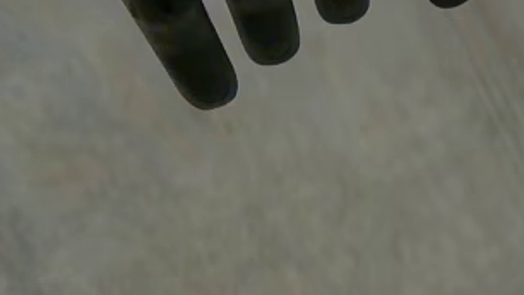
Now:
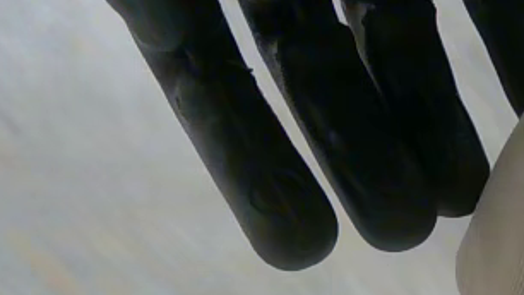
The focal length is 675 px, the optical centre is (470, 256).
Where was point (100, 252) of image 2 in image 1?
out of view
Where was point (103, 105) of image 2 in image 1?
out of view
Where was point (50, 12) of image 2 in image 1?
out of view
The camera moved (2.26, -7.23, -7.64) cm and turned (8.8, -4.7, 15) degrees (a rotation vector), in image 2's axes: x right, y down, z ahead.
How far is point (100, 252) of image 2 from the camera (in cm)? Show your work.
Match in image 1: out of view, so can't triangulate
Depth by eye: about 69.4 cm
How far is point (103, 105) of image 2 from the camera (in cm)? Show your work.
Match in image 1: out of view, so can't triangulate
Depth by eye: about 70.7 cm
